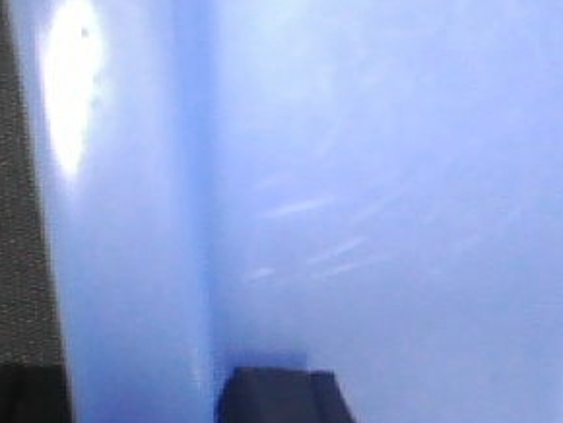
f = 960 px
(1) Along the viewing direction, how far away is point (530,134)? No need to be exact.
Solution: About 13 centimeters.
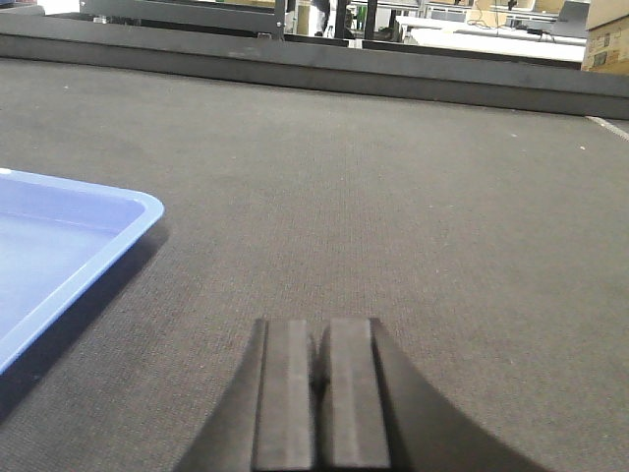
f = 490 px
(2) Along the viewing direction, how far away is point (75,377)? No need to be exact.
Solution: About 28 centimeters.
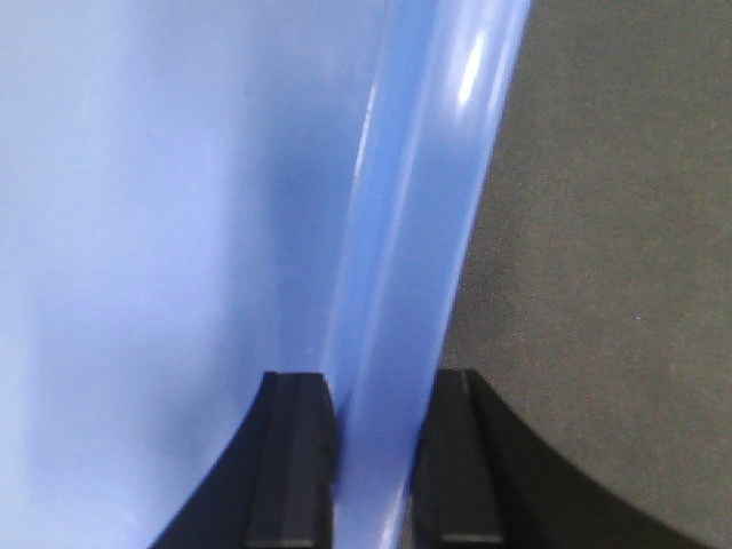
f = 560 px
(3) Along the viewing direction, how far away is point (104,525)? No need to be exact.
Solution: About 16 centimeters.
